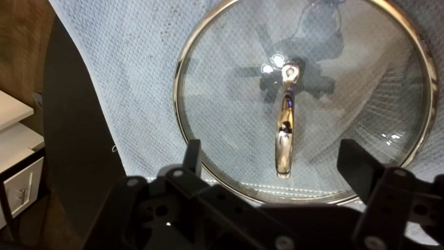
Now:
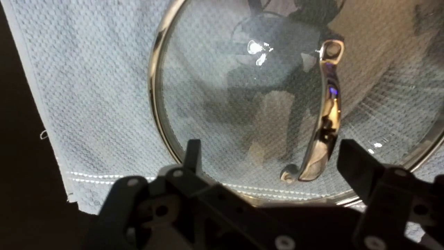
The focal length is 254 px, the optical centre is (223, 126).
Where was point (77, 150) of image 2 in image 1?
[135, 158]
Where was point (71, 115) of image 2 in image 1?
[129, 133]
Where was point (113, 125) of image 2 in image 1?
[156, 139]
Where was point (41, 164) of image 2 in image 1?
[115, 170]
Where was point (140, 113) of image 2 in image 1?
[173, 129]
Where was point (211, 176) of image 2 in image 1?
[230, 177]
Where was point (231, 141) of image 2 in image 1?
[240, 147]
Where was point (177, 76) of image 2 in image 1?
[193, 100]
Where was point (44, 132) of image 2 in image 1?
[114, 146]
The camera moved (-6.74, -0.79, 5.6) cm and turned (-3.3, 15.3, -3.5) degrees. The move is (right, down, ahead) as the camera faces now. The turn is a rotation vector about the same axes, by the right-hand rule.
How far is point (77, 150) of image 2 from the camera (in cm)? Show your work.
Same point in image 1: (135, 158)
Lens distortion: small
With the camera's turn undone = (135, 158) rotated by (3.3, -15.3, 3.5) degrees = (48, 138)
Shift in x = 48 - 77 = -29 px
Pixels from centre = 48 - 223 = -175 px
Depth = (focal length * move right - pixels from centre * move ahead) / shift = (254 * (-6.74) - (-175) * 5.6) / (-29) = (-1711.96 - (-980)) / (-29) = -731.96 / (-29) = 25.2 cm
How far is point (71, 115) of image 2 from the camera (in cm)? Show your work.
Same point in image 1: (129, 133)
Lens distortion: small
With the camera's turn undone = (129, 133) rotated by (3.3, -15.3, 3.5) degrees = (41, 109)
Shift in x = 41 - 71 = -30 px
Pixels from centre = 41 - 223 = -182 px
Depth = (focal length * move right - pixels from centre * move ahead) / shift = (254 * (-6.74) - (-182) * 5.6) / (-30) = (-1711.96 - (-1019.2)) / (-30) = -692.76 / (-30) = 23.1 cm
